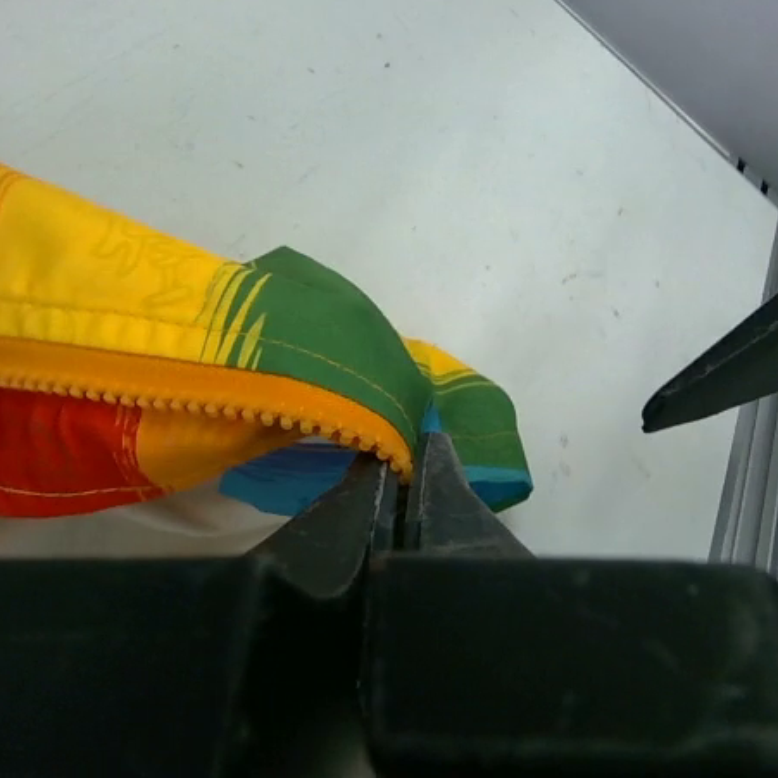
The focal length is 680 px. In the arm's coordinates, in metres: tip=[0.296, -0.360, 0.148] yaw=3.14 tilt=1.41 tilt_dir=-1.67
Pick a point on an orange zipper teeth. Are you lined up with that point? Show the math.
Orange zipper teeth: at (285, 399)
Spot straight below the gripper: (255, 564)
Gap right in the image ≈ -0.035 m, after correcting for the viewing angle (in raw pixels, the point is right of the landing spot)
Gap up in the image ≈ -0.005 m, after correcting for the viewing angle (in raw pixels, the point is above the landing spot)
Image right, in the arm's axes = (cos(yaw), sin(yaw)) = (cos(3.14), sin(3.14)) = (-1.000, 0.002)
Image up, in the arm's axes = (-sin(yaw), cos(yaw)) = (-0.002, -1.000)
Move = gap right · image right + gap up · image up = -0.035 · (-1.000, 0.002) + (-0.005) · (-0.002, -1.000) = (0.035, 0.005) m
Target = tip + move = (0.296, -0.360) + (0.035, 0.005) = (0.331, -0.355) m
Length of the move = √(0.035² + 0.005²) = 0.035 m
Lined up (within 0.02 m)? 0.035 ≥ 0.02, so no
